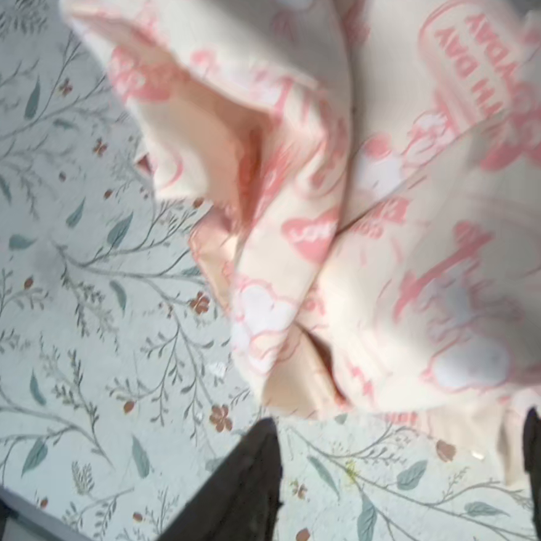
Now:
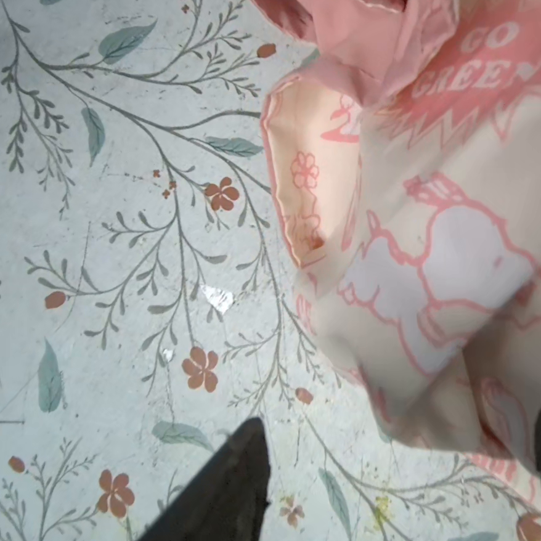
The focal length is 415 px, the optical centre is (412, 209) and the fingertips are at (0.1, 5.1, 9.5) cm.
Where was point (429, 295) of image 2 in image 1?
[250, 334]
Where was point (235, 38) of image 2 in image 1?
[178, 203]
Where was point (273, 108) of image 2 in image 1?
[196, 245]
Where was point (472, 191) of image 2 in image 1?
[252, 276]
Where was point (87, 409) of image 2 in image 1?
[165, 467]
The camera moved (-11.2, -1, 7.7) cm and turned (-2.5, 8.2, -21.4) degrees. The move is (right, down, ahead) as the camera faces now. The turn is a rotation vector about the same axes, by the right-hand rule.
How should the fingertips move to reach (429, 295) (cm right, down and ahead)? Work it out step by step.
Same point in image 1: (250, 334)
Lens distortion: small
Without the rotation = (250, 334) rotated by (2.5, -8.2, 21.4) degrees = (146, 240)
Disparity in x = 146 − 429 = -283 px
Pixels from centre = 146 − 412 = -266 px
Depth = (focal length × move right − pixels from centre × move ahead) ÷ disparity = (415 × (-11.2) − (-266) × 7.7) ÷ (-283) = (-4648 − (-2048.2)) ÷ (-283) = -2599.8 ÷ (-283) = 9.2 cm
Right of the camera = (x − centre x) × depth ÷ focal length = (429 − 412) × 9.2 ÷ 415 = 0.4 cm
Down from the camera = (y − centre y) × depth ÷ focal length = (295 − 209) × 9.2 ÷ 415 = 1.9 cm
From the fingertips = (right, down, depth) − fingertips = (0.4, 1.9, 9.2) − (0.1, 5.1, 9.5) = (0.3, -3.2, -0.3) cm
Between the fingers? no
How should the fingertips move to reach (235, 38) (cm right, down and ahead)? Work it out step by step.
Same point in image 1: (178, 203)
Lens distortion: small
Without the rotation = (178, 203) rotated by (2.5, -8.2, 21.4) degrees = (116, 78)
Disparity in x = 116 − 235 = -119 px
Pixels from centre = 116 − 412 = -296 px
Depth = (focal length × move right − pixels from centre × move ahead) ÷ disparity = (415 × (-11.2) − (-296) × 7.7) ÷ (-119) = (-4648 − (-2279.2)) ÷ (-119) = -2368.8 ÷ (-119) = 19.9 cm
Right of the camera ≈ -8.5 cm
Down from the camera ≈ -7.6 cm
From the fingertips = (right, down, depth) − fingertips = (-8.5, -7.6, 19.9) − (0.1, 5.1, 9.5) = (-8.6, -12.7, 10.4) cm
Between the fingers? no
